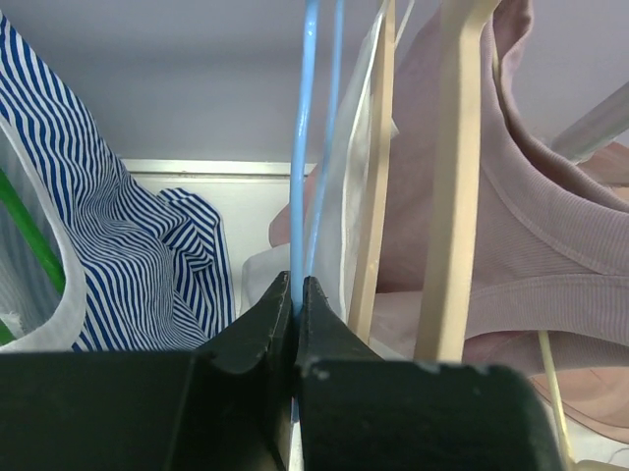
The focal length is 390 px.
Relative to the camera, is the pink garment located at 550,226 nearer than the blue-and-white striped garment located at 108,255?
yes
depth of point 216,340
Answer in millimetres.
84 mm
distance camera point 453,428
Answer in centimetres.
3 cm
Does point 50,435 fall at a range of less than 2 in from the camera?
yes
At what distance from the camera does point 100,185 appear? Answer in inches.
13 in
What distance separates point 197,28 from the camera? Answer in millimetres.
368 mm
